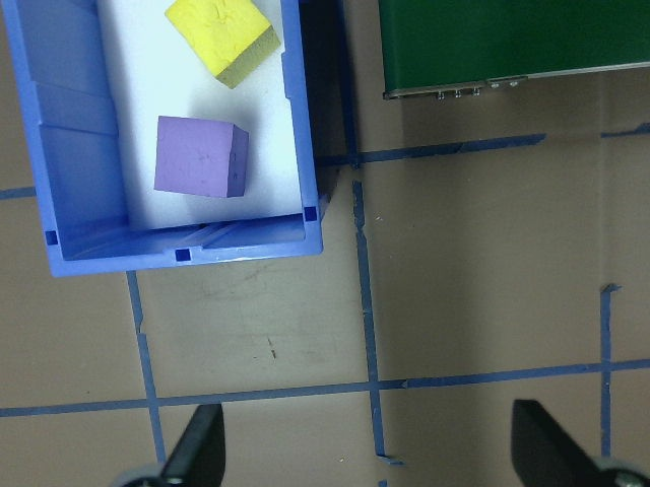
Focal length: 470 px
Prompt: Considering the location of the purple block located at column 201, row 154, what displacement along the camera's left/right, up/down and forward/back would the blue bin located at column 55, row 38 need to reach it? Report lengths in centimetres. Count right and down and forward as positive.
Response: (10.7, 8.6, 1.7)

Prompt: Is the purple block located at column 201, row 154 narrow enough to fit between fingers that open to 20 cm? Reply YES or NO.
Response: YES

